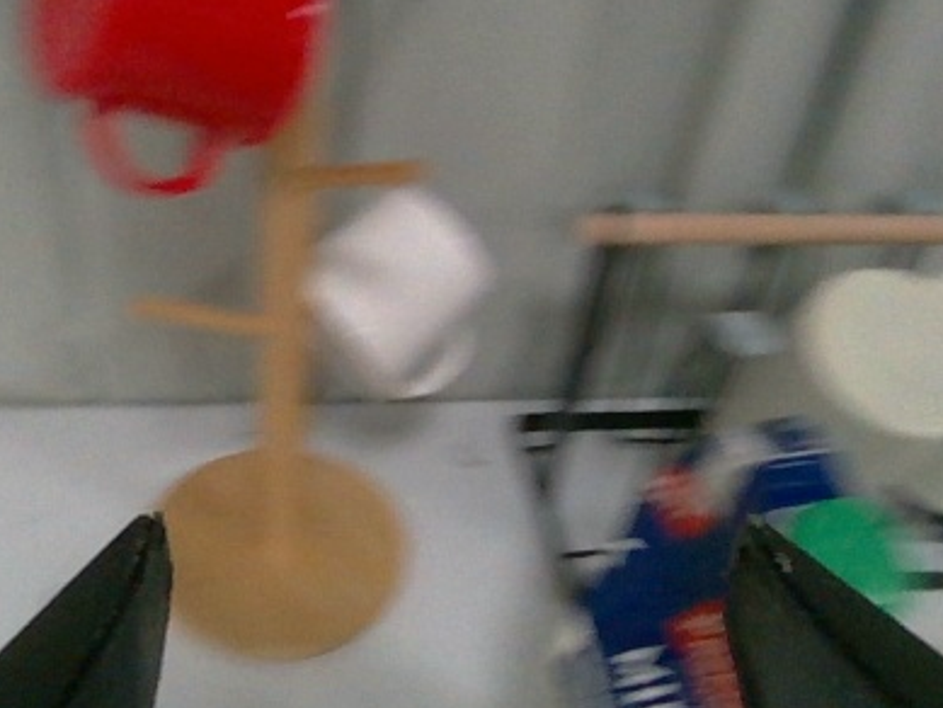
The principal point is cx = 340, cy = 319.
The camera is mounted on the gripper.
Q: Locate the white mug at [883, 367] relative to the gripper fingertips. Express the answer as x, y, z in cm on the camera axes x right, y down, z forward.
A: (20.5, -0.3, 27.6)
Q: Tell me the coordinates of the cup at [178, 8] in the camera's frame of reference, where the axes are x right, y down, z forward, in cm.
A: (-4.6, -8.8, 27.2)
